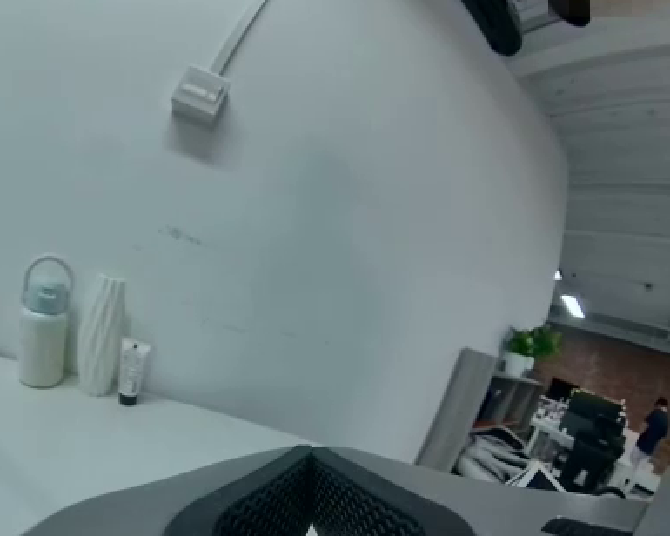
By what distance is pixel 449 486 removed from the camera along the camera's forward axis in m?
0.06

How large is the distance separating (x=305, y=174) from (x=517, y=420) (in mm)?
1447

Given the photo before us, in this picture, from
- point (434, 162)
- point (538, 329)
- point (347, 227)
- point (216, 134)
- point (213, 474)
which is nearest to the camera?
point (213, 474)

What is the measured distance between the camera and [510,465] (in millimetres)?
746

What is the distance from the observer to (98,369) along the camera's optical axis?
31.0cm

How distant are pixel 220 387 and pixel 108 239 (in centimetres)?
36.7

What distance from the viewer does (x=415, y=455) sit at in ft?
2.75

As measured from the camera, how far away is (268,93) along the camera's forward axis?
1.695 feet

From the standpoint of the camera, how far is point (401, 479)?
6.8cm

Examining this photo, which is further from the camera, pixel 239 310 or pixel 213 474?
pixel 239 310

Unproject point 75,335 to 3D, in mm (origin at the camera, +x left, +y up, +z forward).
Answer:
(470, -101, 336)

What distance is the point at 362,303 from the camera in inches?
25.93

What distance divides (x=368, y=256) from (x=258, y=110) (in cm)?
41.0

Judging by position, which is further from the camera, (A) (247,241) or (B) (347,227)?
(B) (347,227)

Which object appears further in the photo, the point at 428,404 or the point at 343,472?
the point at 428,404

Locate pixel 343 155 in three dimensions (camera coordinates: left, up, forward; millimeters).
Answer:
(-23, 264, 613)

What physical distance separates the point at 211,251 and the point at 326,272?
0.25 metres

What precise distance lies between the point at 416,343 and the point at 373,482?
768mm

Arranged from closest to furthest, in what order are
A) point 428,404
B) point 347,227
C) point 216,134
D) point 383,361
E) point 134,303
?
point 134,303 < point 216,134 < point 347,227 < point 383,361 < point 428,404

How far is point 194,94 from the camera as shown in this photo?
15.87 inches

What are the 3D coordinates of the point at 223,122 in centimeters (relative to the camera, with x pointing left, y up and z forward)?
(21.0, 29.5, 47.5)

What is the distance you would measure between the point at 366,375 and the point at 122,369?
580 millimetres

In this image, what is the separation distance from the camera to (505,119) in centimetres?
102.7
